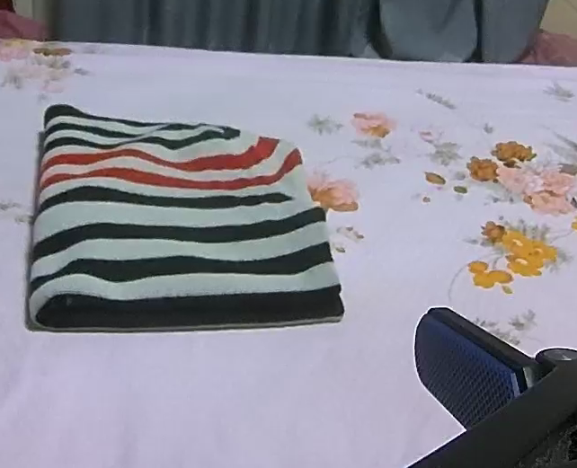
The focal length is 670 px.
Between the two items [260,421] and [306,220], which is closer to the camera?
[260,421]

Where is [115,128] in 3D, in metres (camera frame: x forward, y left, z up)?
(0.635, 0.166, 0.100)

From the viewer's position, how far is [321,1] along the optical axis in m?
1.77

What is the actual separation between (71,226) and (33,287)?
0.08 metres

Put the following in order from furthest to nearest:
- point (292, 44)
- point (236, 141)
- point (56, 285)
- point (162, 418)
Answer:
point (292, 44) → point (236, 141) → point (56, 285) → point (162, 418)

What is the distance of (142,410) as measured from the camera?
0.37m

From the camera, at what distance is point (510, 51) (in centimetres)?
195.6

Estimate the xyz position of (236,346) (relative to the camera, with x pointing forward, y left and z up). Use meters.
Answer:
(0.426, 0.032, -0.071)

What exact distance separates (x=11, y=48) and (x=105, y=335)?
1.723ft

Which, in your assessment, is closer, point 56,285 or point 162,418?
point 162,418

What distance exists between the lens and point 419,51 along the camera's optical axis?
6.070ft

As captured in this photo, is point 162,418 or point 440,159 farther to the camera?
point 440,159

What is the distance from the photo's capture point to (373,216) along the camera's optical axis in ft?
1.88

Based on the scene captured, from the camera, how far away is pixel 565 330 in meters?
0.48

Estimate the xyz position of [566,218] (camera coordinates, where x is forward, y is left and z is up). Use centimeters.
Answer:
(61.1, -26.7, 0.8)

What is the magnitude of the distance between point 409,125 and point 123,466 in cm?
52.0

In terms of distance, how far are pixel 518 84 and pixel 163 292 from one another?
2.070 feet

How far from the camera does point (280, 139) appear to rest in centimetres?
66.2

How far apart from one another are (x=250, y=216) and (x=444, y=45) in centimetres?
152.2

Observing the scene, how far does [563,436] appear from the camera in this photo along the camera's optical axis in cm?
8.5

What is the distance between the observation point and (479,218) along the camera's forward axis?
591 millimetres

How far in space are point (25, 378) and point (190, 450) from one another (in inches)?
4.22

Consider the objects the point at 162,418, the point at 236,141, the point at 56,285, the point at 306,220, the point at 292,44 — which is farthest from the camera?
the point at 292,44
